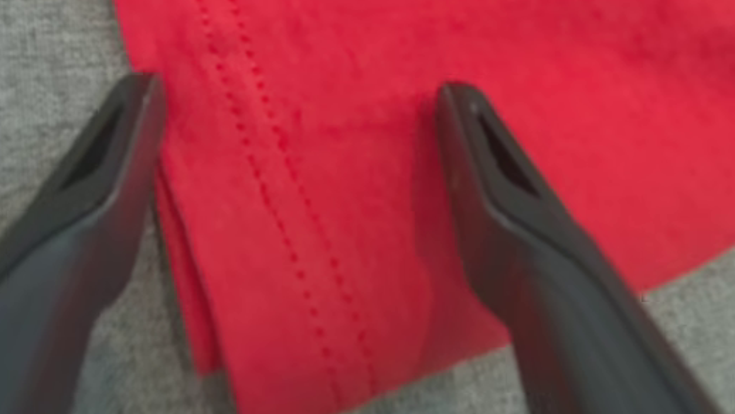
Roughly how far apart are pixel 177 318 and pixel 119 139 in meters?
0.03

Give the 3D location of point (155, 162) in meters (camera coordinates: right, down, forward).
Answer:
(-0.028, -0.006, 0.089)

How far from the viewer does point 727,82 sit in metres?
0.13

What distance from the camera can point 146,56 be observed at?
9.6cm

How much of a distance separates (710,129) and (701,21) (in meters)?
0.02

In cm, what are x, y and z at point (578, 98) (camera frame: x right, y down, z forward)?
(3.6, -1.9, 12.4)

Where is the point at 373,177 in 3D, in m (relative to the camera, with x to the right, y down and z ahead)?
(0.001, -0.005, 0.108)

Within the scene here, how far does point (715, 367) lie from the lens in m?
0.12

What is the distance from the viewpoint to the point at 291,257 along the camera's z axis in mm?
101

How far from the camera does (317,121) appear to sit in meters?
0.11

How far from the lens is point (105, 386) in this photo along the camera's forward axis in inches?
3.55

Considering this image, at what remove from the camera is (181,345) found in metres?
0.10

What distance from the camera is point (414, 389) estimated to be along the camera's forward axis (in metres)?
0.11

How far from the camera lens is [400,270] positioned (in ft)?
0.35

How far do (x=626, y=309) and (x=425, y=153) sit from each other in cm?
4.4

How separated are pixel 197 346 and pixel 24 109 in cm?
4.0

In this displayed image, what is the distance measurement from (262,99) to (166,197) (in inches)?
0.80
